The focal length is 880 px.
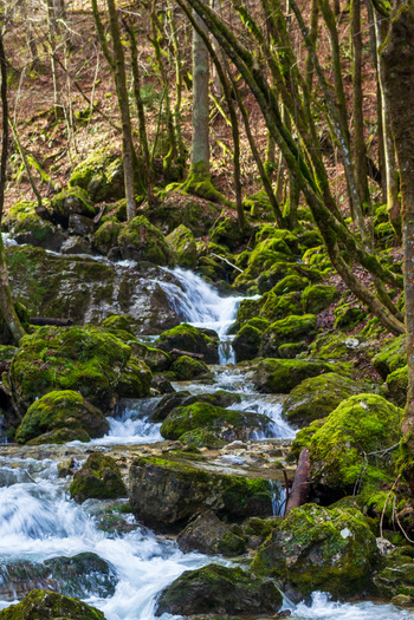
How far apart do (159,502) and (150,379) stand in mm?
5252

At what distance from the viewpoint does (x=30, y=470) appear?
393 inches

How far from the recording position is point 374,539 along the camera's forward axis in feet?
24.6

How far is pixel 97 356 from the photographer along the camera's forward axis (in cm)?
1328

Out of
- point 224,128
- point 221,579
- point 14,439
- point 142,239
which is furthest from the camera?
point 224,128

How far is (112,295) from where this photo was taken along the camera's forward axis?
18.7 m

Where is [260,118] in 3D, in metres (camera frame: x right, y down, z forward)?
(1.87, -6.73, 31.93)

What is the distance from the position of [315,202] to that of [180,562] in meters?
4.66

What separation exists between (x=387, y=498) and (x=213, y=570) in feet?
5.58

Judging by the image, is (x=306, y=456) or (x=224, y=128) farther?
(x=224, y=128)

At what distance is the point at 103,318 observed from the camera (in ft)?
59.2

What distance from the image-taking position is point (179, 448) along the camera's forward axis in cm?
1085

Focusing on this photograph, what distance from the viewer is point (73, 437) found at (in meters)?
11.4

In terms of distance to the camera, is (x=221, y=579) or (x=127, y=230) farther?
(x=127, y=230)

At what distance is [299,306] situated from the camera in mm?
17895

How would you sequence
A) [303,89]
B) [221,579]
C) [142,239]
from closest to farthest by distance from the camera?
[221,579]
[303,89]
[142,239]

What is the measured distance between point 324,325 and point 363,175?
15.3 ft

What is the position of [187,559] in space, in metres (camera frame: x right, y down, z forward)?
(-0.18, 2.31, 7.97)

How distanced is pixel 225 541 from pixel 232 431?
349cm

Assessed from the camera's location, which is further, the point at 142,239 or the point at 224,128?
the point at 224,128

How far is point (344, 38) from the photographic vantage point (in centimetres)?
2922

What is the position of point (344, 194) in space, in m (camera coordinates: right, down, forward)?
(3.73, -3.13, 24.61)

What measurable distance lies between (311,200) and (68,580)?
5279 millimetres
